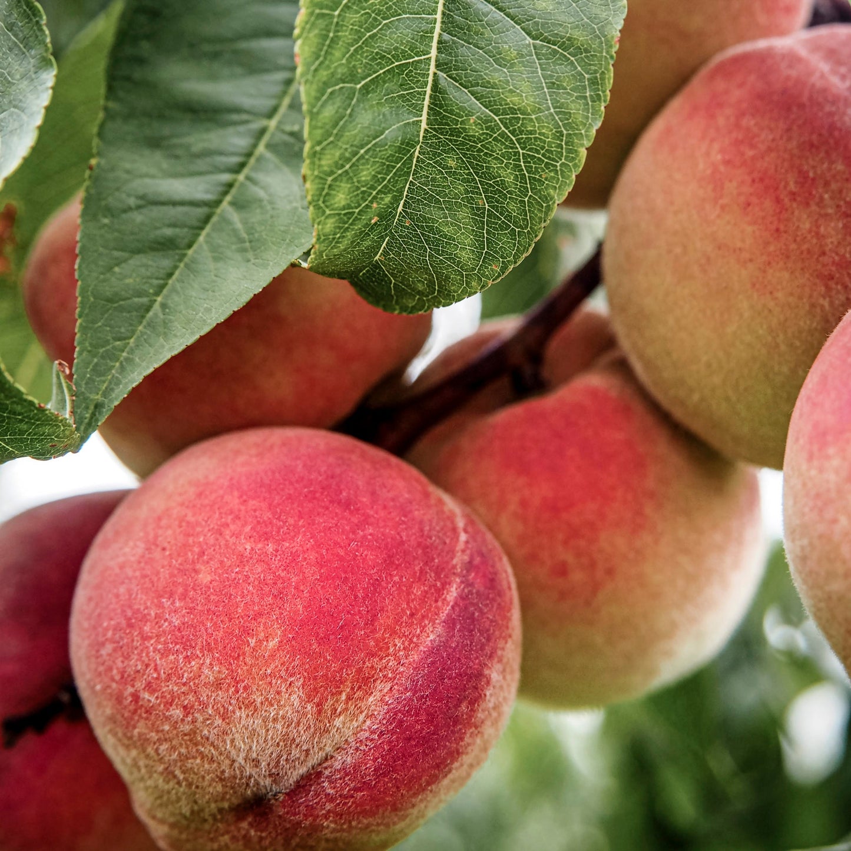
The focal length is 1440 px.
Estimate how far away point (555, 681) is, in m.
0.24
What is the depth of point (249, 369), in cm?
22.5
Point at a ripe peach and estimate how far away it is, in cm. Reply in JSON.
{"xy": [231, 360], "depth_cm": 22.4}
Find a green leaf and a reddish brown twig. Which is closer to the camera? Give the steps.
Green leaf: pixel (537, 270), depth ≈ 30.3 cm
Reddish brown twig: pixel (477, 371), depth ≈ 25.1 cm
Compare the depths: 25.1 < 30.3
Closer: reddish brown twig
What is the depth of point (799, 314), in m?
0.20
